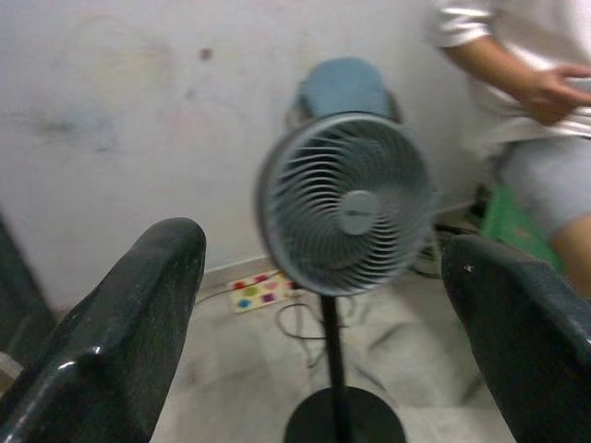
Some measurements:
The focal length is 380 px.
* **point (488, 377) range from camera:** 8 centimeters
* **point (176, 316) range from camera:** 8 centimeters
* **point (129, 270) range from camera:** 7 centimeters
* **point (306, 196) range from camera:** 50 centimeters
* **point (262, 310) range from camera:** 132 centimeters
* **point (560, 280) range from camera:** 7 centimeters
